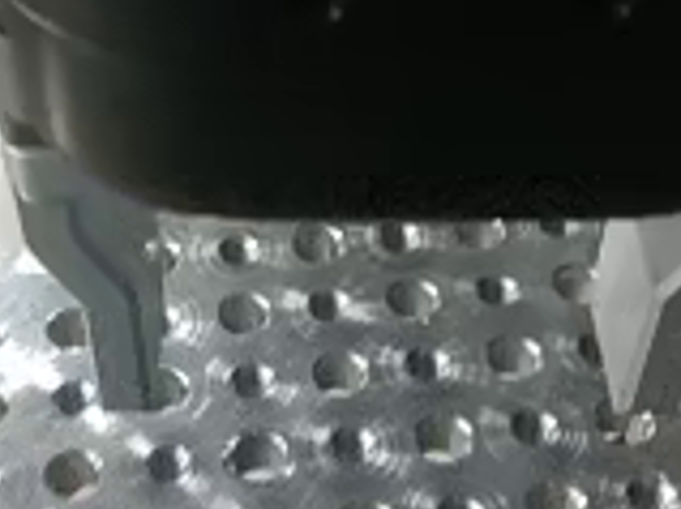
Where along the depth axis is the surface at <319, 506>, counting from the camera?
7.5 inches, roughly.
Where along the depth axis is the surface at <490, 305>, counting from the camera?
8.6 inches, roughly.
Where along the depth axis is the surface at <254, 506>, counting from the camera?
7.5 inches, roughly.
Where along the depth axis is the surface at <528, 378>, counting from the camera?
8.2 inches, roughly.
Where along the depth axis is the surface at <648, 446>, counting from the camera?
7.9 inches, roughly.
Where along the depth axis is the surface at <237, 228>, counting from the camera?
9.0 inches, roughly.
